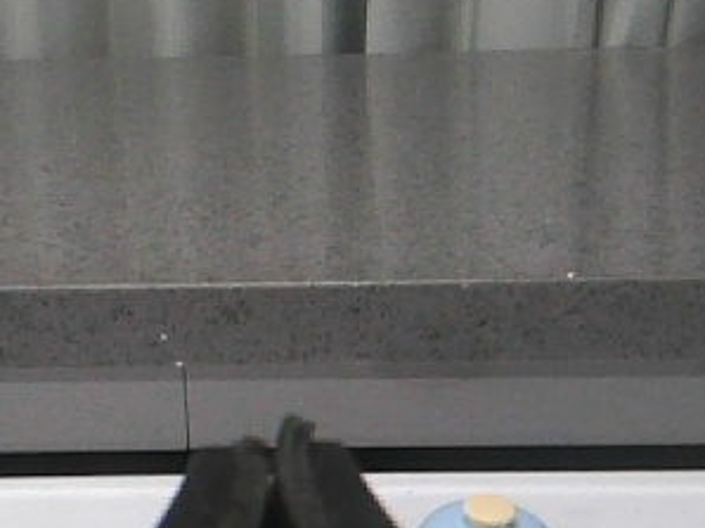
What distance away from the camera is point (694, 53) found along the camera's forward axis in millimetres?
1063

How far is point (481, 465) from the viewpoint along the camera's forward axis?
1.861ft

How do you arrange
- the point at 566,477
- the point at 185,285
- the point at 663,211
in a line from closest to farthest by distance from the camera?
the point at 185,285 → the point at 566,477 → the point at 663,211

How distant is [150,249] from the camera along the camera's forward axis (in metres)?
0.561

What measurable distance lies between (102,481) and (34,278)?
10.2 centimetres

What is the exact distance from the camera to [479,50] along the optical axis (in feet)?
3.651

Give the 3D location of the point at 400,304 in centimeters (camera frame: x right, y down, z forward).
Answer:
(2.1, 1.8, 51.7)

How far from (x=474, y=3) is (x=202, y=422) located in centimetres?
66.4

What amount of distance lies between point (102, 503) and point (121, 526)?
0.071 feet

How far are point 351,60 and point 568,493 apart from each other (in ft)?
2.008

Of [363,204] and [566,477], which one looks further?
[363,204]

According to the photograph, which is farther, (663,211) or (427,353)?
(663,211)

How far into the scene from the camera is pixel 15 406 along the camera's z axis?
54.2 centimetres

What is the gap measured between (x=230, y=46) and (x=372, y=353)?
0.660m

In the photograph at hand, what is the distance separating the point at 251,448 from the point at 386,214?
0.497 meters

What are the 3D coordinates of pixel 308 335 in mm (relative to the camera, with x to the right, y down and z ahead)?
(-20, 32, 520)

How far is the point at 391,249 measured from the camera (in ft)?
1.831

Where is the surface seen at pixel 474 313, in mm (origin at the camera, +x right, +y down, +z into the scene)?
(54, 22, 519)

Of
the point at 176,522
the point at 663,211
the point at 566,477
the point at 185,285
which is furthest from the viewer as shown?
the point at 663,211

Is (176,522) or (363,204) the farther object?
(363,204)

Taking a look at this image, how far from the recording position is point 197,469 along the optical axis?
112 mm

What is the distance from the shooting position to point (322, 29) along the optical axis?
42.69 inches

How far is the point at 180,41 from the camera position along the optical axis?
1088 millimetres
